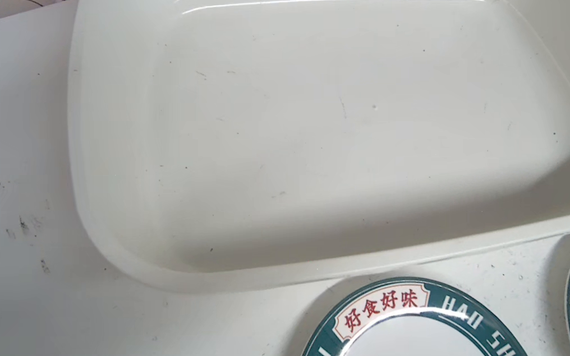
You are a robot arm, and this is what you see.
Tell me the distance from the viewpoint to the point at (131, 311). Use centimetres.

28.0 centimetres, roughly.

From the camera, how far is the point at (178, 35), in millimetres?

Roughly 388 millimetres from the viewpoint.

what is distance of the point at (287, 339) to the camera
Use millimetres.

275 millimetres.

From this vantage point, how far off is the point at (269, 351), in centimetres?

The camera is 27.1 centimetres from the point at (269, 351).

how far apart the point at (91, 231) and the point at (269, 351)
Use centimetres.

Roughly 14.1 centimetres in a straight line.

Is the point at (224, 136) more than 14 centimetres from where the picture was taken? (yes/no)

yes

